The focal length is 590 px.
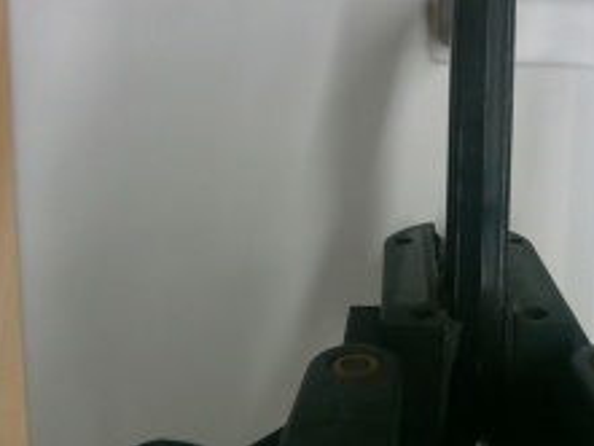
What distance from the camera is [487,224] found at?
0.077 meters

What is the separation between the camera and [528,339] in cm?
7.5

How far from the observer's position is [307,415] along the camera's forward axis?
0.214 feet

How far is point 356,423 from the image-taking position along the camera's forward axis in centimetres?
6.3

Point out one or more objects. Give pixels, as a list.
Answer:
- white lid (235,202)

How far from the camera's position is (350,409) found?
6.5 centimetres

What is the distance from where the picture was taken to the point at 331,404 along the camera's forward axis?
0.219 ft

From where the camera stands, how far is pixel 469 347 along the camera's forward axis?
0.256ft

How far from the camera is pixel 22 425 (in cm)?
35.1
